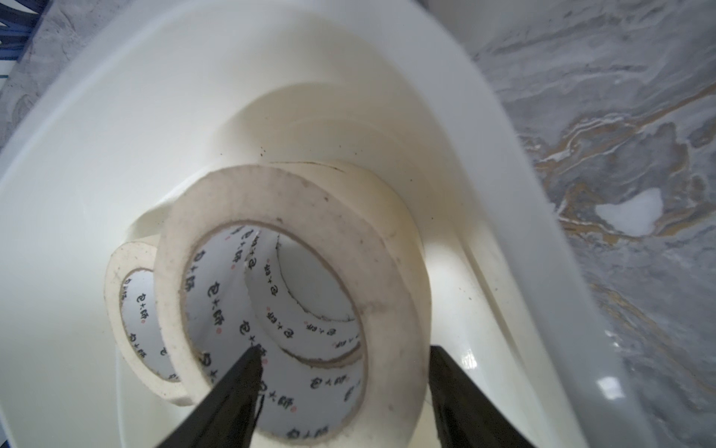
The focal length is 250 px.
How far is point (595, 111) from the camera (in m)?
0.106
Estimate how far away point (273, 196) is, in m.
0.075
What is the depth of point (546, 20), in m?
0.106
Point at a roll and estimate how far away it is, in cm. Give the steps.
Location: (130, 302)
Edge pixels: (126, 243), (157, 395)
Size in the image = √((157 - 126)² + (395 - 243)²) = 155 px
Physical size ≈ 10.9 cm
Depth = focal length · physical size / size in the image = 250 · 10.9 / 155 = 17.6 cm
